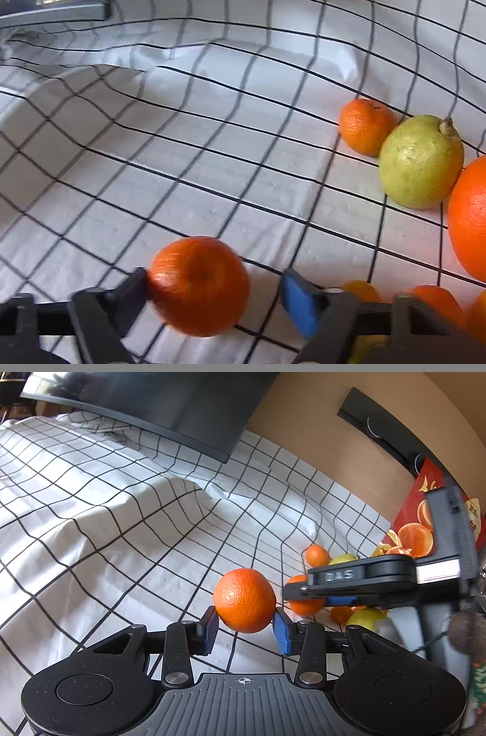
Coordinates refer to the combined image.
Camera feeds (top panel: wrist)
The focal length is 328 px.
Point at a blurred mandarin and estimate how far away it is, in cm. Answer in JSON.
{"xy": [199, 285], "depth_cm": 13.6}
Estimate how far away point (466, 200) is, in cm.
13.9
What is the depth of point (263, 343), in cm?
15.3
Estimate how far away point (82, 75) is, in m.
0.285
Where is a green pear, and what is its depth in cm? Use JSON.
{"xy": [420, 163], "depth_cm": 16.4}
